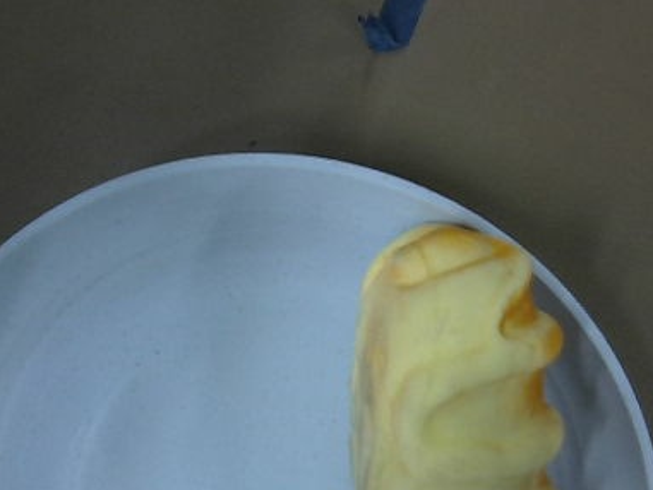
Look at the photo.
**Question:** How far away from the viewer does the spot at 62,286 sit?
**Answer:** Roughly 20.9 centimeters.

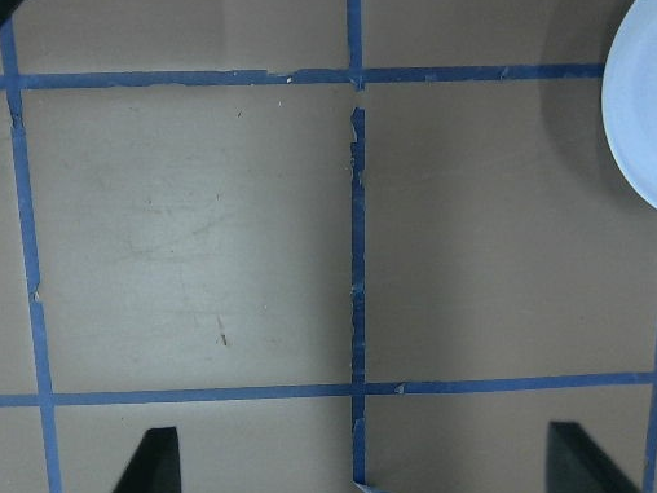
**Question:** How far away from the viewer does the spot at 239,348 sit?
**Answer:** Roughly 46.3 centimeters.

